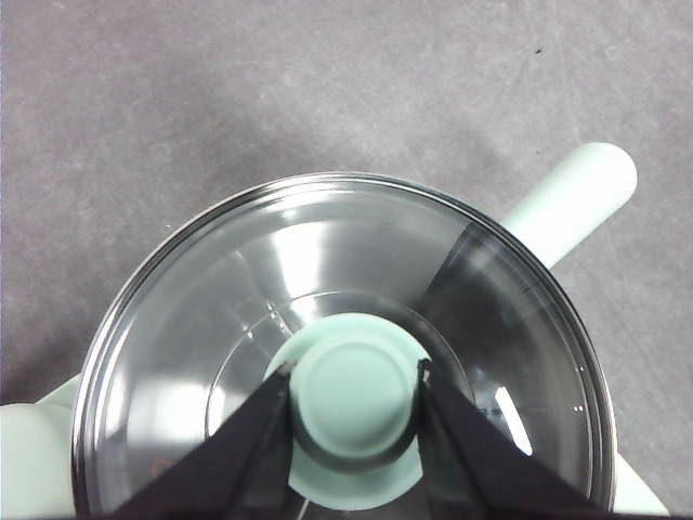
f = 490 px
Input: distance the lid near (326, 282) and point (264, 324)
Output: around 2.8 centimetres
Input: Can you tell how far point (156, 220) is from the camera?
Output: around 31.9 centimetres
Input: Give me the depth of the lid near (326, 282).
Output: around 18.8 centimetres
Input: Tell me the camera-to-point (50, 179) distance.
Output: around 32.7 centimetres
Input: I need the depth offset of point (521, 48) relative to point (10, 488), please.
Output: around 18.7 centimetres
